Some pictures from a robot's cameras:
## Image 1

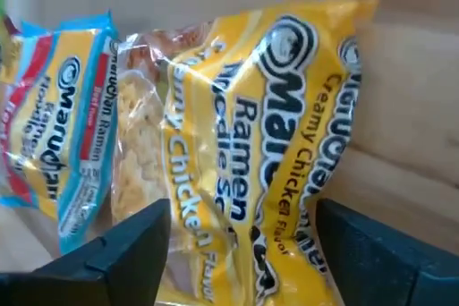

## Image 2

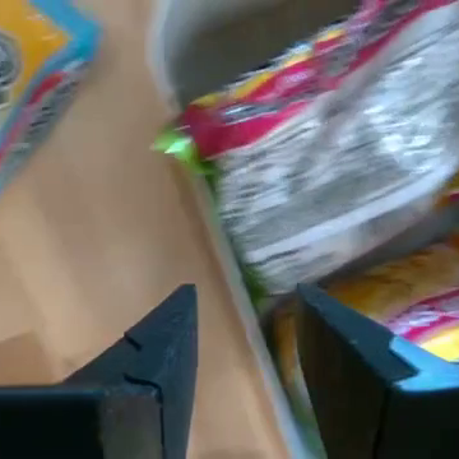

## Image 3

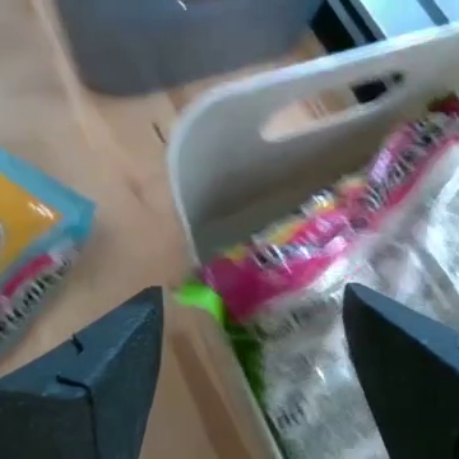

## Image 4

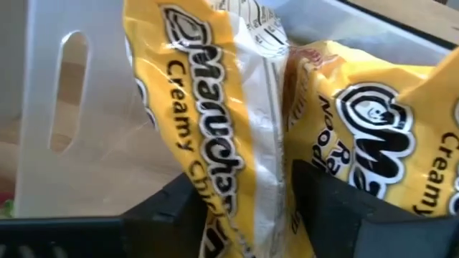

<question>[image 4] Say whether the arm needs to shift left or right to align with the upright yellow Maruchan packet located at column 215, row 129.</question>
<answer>Left</answer>
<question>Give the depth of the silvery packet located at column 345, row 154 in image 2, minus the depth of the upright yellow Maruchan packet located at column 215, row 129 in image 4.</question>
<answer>3.2 in</answer>
